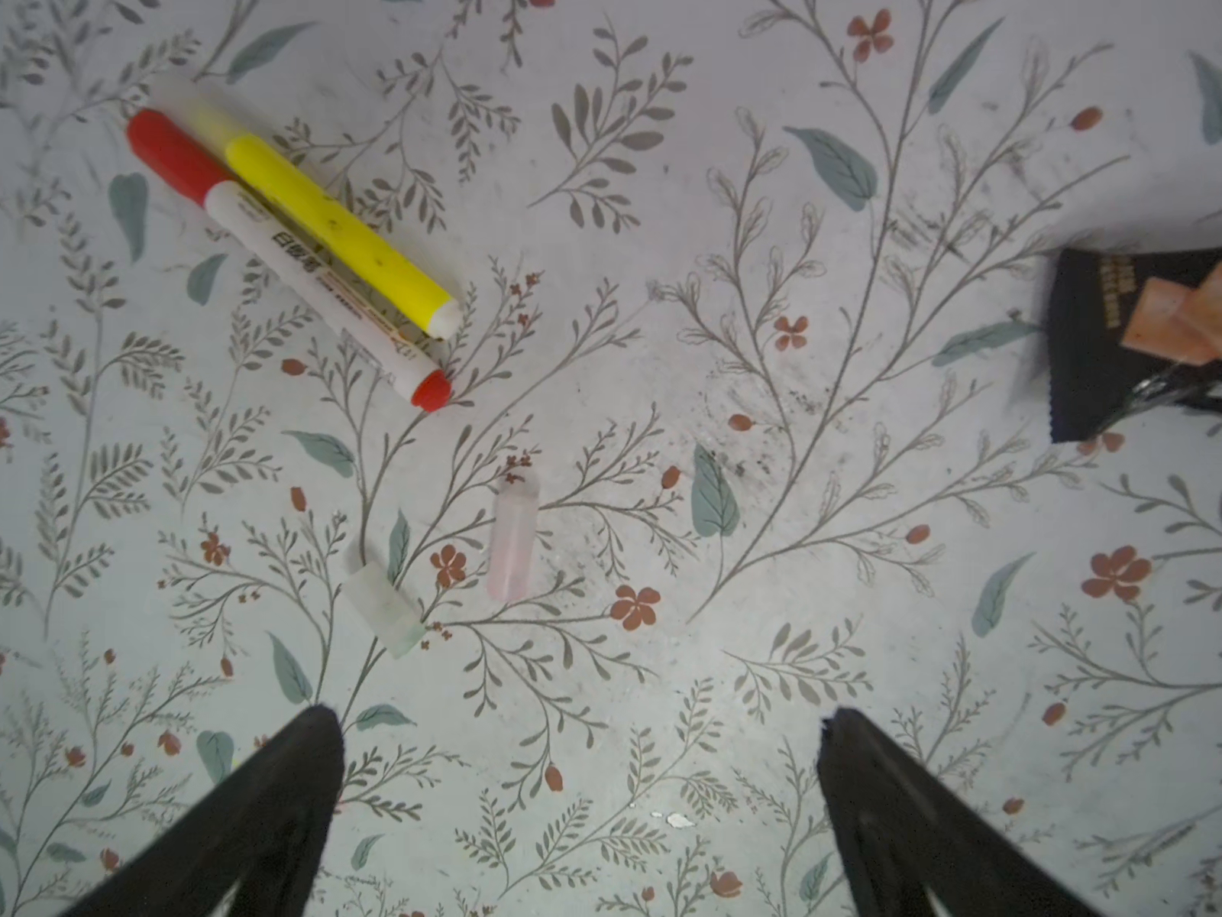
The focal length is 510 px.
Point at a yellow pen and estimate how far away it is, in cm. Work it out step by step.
Position in the image: (179, 97)
Edges: (155, 76), (457, 328)
Span in pixels = sqrt((457 - 155)^2 + (328 - 76)^2) = 393 px
Real span: about 15.0 cm
Distance = focal length * real span / span in pixels = 510 * 15.0 / 393 = 19.5 cm
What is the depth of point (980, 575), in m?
0.178
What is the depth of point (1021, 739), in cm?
18.4
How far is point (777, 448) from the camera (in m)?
0.182
